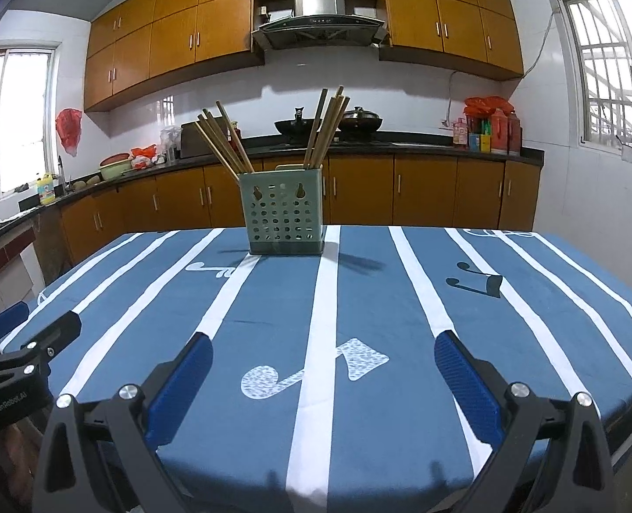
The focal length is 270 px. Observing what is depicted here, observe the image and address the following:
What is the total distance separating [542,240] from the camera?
0.494 meters

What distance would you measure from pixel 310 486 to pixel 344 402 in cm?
7.9

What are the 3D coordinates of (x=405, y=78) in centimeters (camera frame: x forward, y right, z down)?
(170.5, 68.9, -140.7)

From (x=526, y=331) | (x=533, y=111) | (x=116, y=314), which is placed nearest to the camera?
(x=526, y=331)

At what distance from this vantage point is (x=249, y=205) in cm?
43.2

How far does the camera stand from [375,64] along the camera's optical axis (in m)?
1.673

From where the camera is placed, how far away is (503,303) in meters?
0.293

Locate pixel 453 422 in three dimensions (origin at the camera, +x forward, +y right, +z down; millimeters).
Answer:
(161, 107, 129)

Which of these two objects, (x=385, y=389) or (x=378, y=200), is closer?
(x=385, y=389)

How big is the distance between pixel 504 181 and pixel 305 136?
1.371 m

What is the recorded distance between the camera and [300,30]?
129.1 cm

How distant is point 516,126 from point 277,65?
1.918 m

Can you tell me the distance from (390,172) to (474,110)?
1.063 m

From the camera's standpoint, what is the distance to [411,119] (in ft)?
6.033

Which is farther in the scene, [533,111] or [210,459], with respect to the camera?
[533,111]

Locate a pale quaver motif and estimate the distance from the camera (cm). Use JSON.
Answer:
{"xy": [259, 382], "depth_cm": 21.6}

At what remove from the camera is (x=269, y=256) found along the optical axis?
0.463 metres

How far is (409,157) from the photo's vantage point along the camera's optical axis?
1.446 meters
